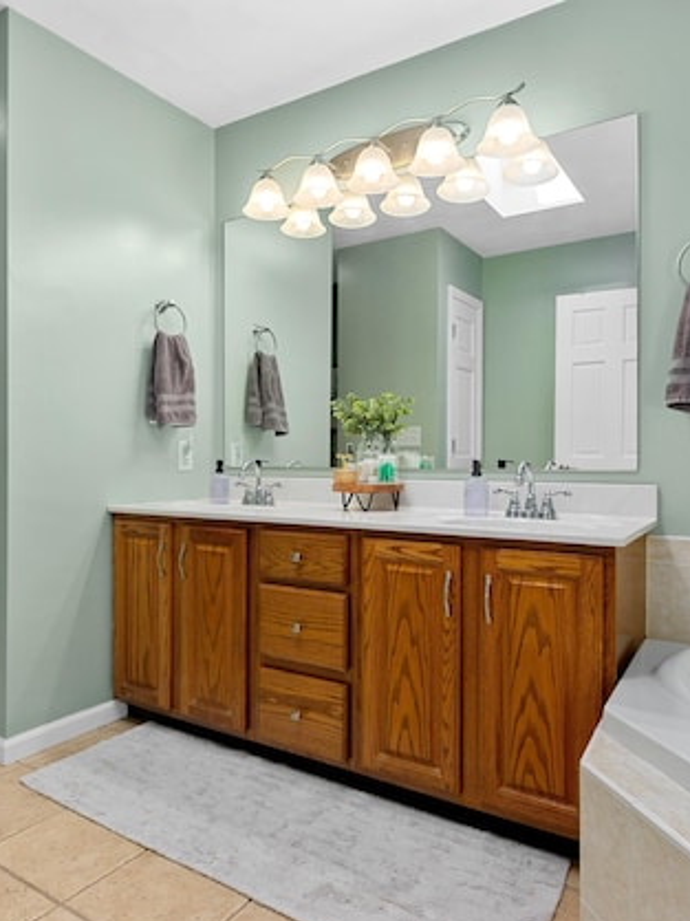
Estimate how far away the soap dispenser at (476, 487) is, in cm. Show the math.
Endpoints: (476, 459), (476, 516)
True span ~ 19.9 cm
Span in pixels = 516 - 459 = 57 px
Focal length ~ 660 px
Distance from the camera = focal length * true span / span in pixels = 660 * 19.9 / 57 = 230.4 cm
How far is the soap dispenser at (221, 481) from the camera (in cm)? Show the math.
Endpoints: (222, 459), (219, 503)
True span ~ 20.2 cm
Span in pixels = sqrt((222 - 219)**2 + (503 - 459)**2) = 44 px
Distance from the camera = focal length * true span / span in pixels = 660 * 20.2 / 44 = 303.0 cm
